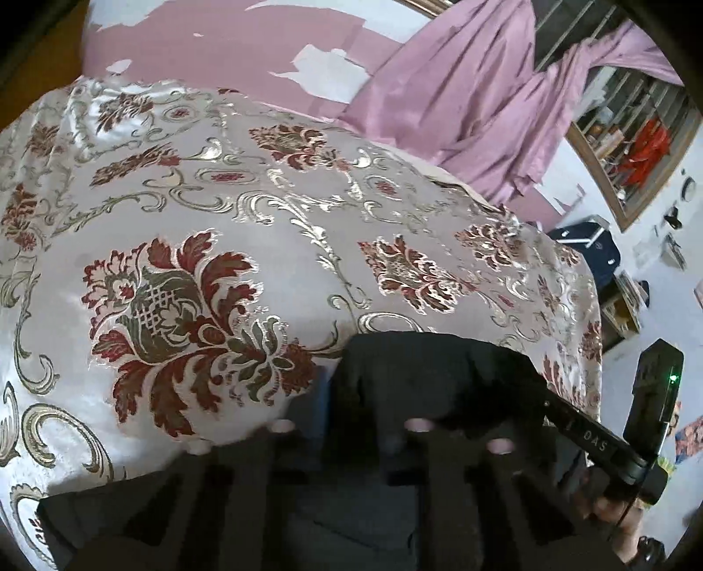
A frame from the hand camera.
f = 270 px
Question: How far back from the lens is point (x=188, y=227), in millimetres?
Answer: Around 192 mm.

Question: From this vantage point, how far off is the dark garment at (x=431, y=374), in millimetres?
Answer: Around 178 mm.

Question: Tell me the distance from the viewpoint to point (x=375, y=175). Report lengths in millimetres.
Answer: Around 464 mm.

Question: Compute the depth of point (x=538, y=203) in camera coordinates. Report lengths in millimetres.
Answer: Around 858 mm.

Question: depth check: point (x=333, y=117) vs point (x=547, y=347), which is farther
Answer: Point (x=333, y=117).

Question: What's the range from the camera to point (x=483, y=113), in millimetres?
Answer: Around 561 mm.

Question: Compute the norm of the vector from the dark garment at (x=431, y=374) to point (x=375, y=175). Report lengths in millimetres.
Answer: Around 410 mm.

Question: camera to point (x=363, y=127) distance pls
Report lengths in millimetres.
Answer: Around 664 mm.

